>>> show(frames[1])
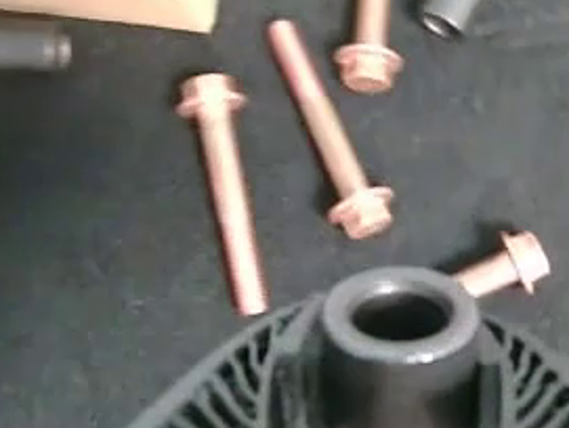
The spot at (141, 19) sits 12.6 inches from the camera.
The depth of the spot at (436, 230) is 12.0 inches.
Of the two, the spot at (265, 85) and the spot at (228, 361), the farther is the spot at (265, 85).
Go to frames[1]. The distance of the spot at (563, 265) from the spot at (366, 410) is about 7.7 inches.
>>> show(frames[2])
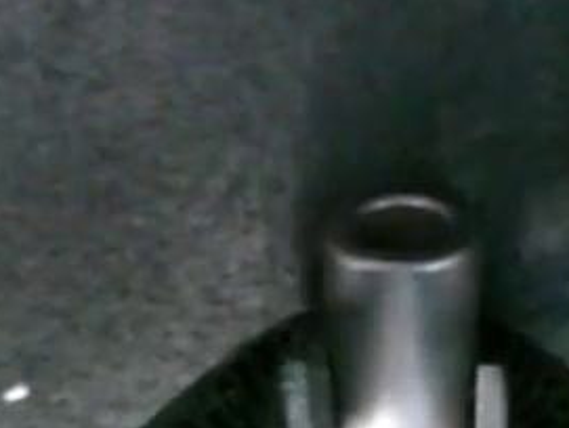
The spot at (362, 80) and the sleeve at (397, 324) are 1.3 inches apart.
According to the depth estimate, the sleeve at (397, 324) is 4.4 inches from the camera.
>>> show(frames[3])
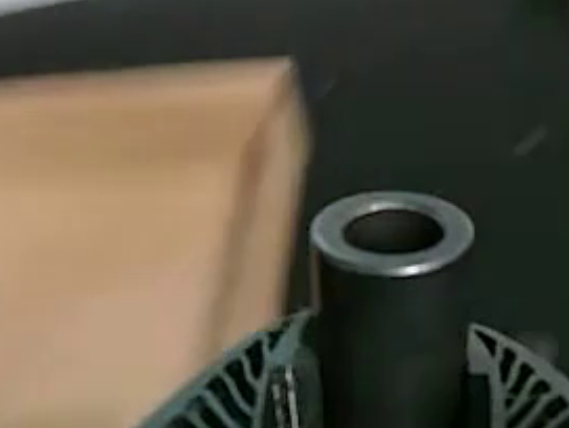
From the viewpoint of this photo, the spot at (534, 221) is 13.4 inches away.
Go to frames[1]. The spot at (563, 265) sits 11.8 inches from the camera.
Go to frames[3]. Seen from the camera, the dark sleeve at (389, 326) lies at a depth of 4.5 inches.
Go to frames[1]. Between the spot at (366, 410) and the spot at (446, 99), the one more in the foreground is the spot at (366, 410).
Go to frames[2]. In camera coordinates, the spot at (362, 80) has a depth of 4.9 inches.
